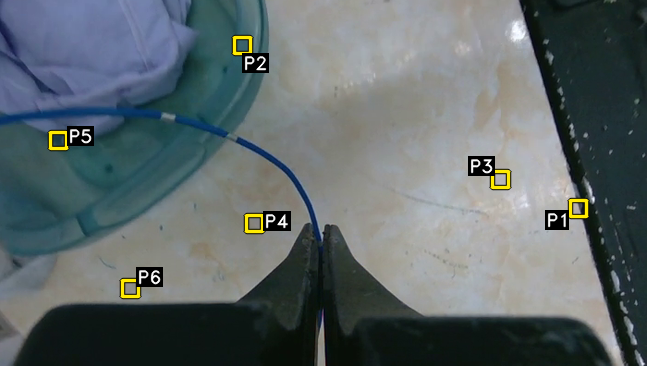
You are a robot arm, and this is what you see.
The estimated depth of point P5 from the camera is 332 millimetres.
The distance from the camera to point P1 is 273 millimetres.
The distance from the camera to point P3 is 281 millimetres.
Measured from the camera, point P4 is 310 millimetres away.
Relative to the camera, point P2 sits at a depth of 224 millimetres.
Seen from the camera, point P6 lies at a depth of 327 millimetres.
